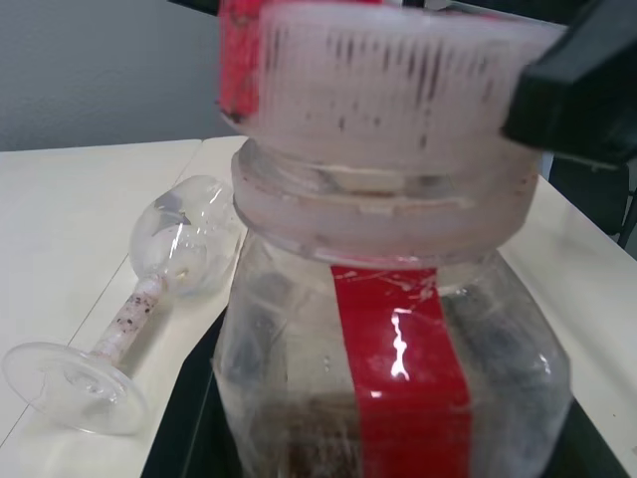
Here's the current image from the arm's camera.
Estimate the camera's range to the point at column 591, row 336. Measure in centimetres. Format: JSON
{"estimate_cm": 23.9}

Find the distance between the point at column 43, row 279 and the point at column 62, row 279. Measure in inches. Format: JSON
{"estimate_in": 0.7}

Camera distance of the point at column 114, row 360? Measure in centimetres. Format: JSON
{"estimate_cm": 23.5}

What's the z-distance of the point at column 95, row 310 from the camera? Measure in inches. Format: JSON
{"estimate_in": 11.4}

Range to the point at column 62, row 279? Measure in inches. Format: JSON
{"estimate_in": 12.8}

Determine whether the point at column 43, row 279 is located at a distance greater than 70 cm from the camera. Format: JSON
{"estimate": false}

